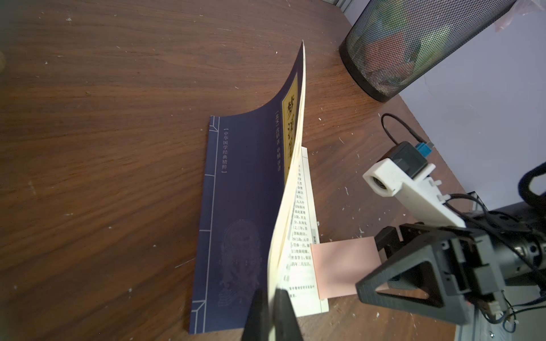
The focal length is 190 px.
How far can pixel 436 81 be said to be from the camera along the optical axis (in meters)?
0.558

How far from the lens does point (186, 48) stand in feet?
0.740

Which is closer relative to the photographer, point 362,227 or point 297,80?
point 297,80

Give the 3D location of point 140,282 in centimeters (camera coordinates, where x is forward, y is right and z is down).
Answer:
(12.9, -9.0, 6.6)

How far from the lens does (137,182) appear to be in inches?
5.91

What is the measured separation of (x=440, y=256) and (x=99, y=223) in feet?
0.846

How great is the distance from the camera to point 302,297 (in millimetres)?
181

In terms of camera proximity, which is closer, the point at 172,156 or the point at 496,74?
the point at 172,156

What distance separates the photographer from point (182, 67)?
0.698 ft

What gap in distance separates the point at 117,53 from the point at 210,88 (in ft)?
0.283

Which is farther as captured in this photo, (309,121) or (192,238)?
(309,121)

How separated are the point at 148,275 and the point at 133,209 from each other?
0.046 meters

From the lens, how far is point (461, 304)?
0.147 metres

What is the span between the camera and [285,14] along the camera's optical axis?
0.385 meters

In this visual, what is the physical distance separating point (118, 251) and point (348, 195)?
25.4cm

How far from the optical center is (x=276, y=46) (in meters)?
0.323

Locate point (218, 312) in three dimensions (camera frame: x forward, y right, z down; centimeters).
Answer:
(14.3, -4.1, 9.4)
